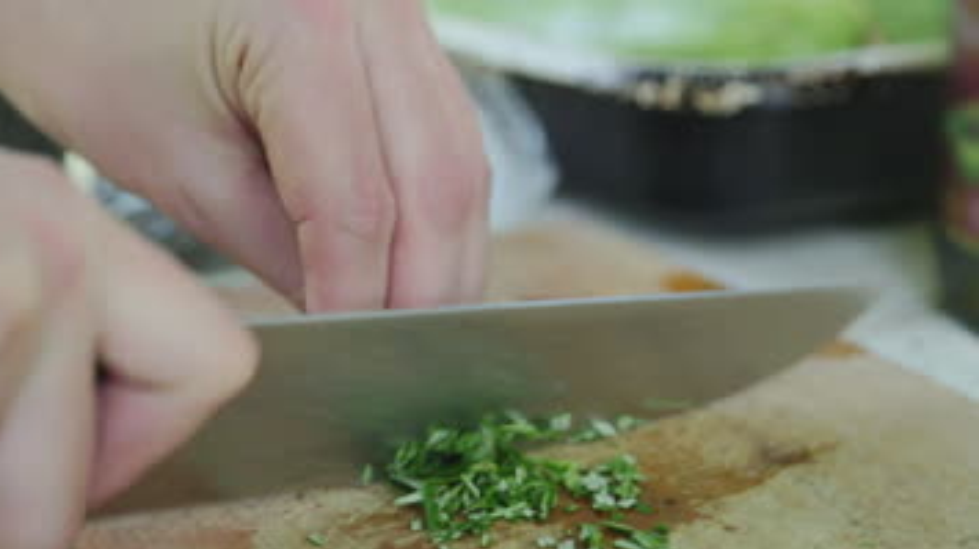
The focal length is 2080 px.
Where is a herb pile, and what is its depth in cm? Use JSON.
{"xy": [525, 486], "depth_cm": 53.2}
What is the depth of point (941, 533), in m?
0.514
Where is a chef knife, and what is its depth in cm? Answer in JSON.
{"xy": [481, 371], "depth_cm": 54.4}
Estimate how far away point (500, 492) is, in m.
0.529
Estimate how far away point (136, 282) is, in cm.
39.9
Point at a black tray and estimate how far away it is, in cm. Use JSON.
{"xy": [734, 133], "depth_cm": 70.9}
